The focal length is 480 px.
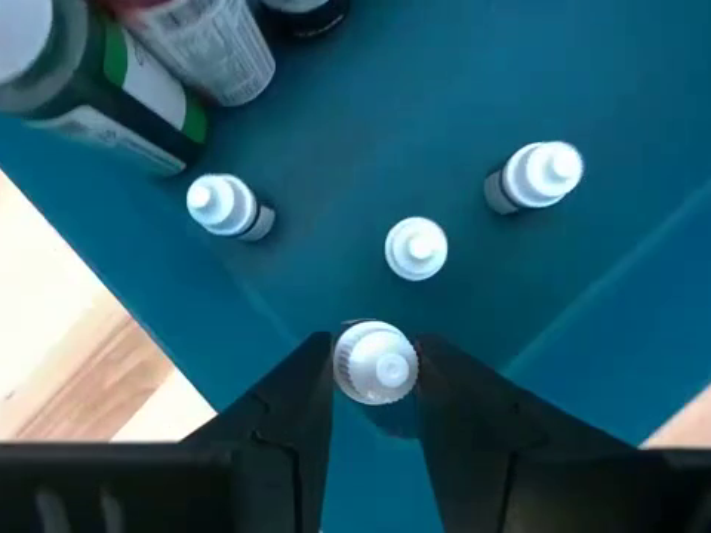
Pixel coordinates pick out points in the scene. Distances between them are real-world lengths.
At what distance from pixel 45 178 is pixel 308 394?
3.46 inches

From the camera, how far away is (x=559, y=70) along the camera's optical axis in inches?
6.65

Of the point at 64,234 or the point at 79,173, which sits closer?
the point at 64,234

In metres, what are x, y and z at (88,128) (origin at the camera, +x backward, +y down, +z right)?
(-0.115, -0.034, -0.066)

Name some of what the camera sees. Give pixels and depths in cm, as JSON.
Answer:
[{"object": "smooth teal tray", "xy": [685, 133], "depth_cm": 16.7}]

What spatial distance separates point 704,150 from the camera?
16.6cm

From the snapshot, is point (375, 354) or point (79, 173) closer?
point (375, 354)

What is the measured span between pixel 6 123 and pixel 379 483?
140 mm

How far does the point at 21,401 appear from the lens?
17.9cm

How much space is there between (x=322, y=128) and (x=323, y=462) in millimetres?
121

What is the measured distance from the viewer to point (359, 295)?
0.171m

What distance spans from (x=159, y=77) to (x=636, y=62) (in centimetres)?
15.5

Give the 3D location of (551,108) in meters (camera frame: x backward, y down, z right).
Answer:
(-0.169, -0.055, 0.068)

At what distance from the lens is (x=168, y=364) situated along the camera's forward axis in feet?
0.578

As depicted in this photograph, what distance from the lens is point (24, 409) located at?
0.179m

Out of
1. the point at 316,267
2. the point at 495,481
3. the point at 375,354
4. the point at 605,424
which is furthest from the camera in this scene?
the point at 316,267

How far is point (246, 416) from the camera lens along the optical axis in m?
0.066

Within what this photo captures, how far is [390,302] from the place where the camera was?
0.171 m
